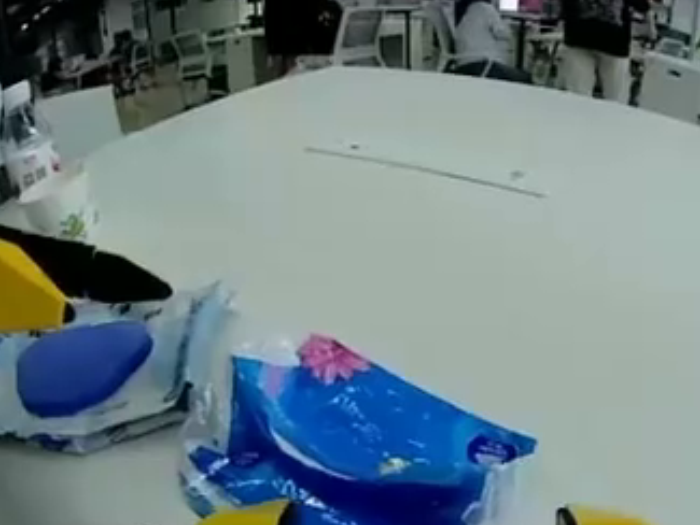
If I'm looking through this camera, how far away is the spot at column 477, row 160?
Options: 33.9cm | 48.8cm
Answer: 48.8cm
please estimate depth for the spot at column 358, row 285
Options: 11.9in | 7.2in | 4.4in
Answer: 11.9in
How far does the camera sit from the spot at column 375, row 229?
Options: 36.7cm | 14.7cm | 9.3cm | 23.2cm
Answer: 36.7cm
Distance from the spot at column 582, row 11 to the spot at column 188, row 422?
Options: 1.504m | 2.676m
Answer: 2.676m
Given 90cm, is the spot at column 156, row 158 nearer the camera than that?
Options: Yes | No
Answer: Yes
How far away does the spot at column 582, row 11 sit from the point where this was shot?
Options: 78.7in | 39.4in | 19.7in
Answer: 78.7in
